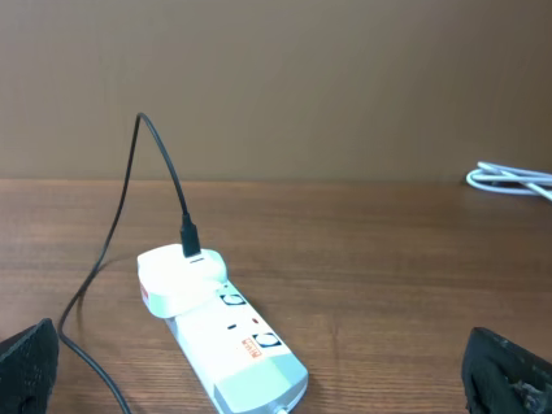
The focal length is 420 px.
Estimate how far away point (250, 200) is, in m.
0.59
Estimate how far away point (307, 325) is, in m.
0.37
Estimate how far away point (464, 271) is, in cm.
44.0
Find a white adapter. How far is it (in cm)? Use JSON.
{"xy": [248, 369], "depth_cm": 29.2}
